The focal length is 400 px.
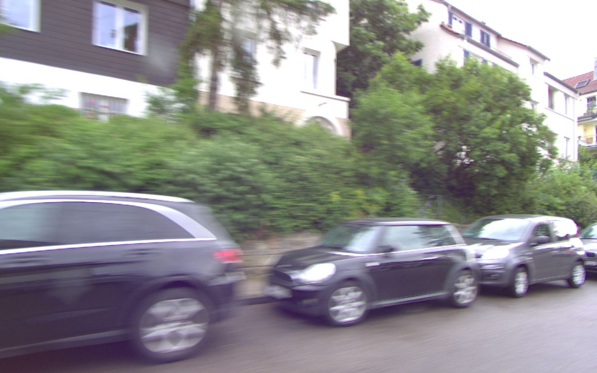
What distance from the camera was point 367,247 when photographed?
5.88 m

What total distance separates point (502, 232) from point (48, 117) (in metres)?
10.0

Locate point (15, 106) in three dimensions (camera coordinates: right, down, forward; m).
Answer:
(-5.57, -1.52, 7.58)

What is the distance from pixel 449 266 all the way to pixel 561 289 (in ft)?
11.6

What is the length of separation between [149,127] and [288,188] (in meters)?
3.34

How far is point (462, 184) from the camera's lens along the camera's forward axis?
1693 centimetres

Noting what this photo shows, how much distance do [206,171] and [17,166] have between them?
10.8 feet

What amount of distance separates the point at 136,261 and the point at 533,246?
7.60m

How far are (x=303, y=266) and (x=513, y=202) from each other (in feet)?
39.3

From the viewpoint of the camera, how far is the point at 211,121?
33.5ft

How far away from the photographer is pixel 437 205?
1281cm

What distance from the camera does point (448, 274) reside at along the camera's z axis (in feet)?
21.3

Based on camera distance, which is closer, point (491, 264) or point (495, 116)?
point (491, 264)

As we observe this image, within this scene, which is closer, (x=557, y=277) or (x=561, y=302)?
(x=561, y=302)

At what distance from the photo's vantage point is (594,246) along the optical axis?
1018 centimetres

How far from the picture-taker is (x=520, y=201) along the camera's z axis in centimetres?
1514

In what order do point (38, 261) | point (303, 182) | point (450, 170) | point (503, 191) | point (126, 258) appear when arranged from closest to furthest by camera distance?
point (38, 261), point (126, 258), point (303, 182), point (503, 191), point (450, 170)

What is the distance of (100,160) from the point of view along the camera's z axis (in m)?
6.54

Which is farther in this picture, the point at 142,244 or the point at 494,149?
the point at 494,149

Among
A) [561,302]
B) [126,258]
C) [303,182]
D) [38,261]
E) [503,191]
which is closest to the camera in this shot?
[38,261]

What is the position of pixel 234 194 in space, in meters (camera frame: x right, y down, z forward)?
(-1.30, 0.17, 8.05)

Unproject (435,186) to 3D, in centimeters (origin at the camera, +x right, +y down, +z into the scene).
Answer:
(544, 2, 1626)

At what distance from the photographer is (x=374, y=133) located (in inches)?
412
